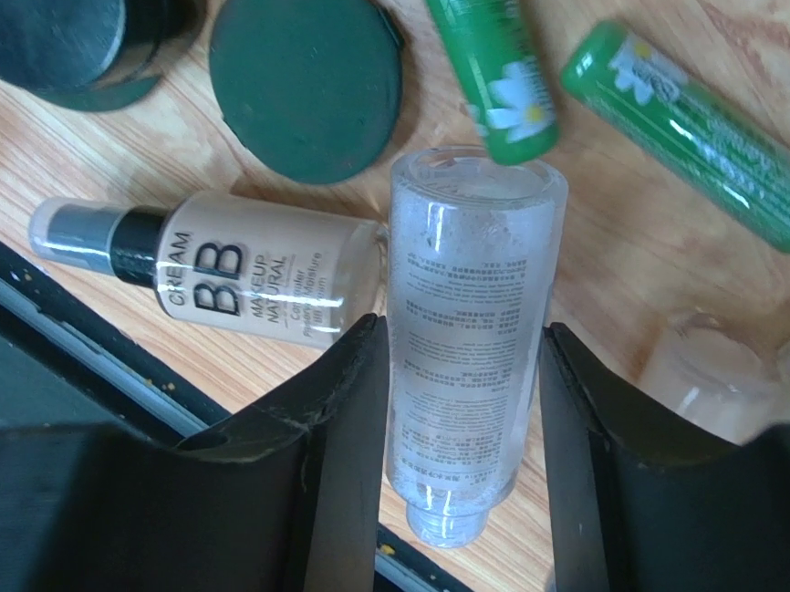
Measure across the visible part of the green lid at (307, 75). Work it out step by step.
True size ≈ 4.9 cm
Edge pixels: (211, 75), (401, 75)
Apparent size = 401 − 211 = 190 px
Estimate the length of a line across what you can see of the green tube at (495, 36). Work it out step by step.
True size ≈ 1.8 cm
Edge pixels: (447, 54), (525, 26)
Apparent size = √((525 − 447)² + (54 − 26)²) = 83 px
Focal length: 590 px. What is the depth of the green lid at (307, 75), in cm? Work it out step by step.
Distance = focal length × true size / apparent size = 590 × 4.9 / 190 = 15.2 cm
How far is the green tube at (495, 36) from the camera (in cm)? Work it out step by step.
Distance = focal length × true size / apparent size = 590 × 1.8 / 83 = 12.8 cm
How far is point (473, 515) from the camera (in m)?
0.152
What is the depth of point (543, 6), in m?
0.136
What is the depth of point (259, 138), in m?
0.154
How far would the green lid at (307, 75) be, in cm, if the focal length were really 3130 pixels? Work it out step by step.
Distance = focal length × true size / apparent size = 3130 × 4.9 / 190 = 80.7 cm
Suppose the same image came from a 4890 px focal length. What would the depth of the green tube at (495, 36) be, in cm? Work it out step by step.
Distance = focal length × true size / apparent size = 4890 × 1.8 / 83 = 106.0 cm
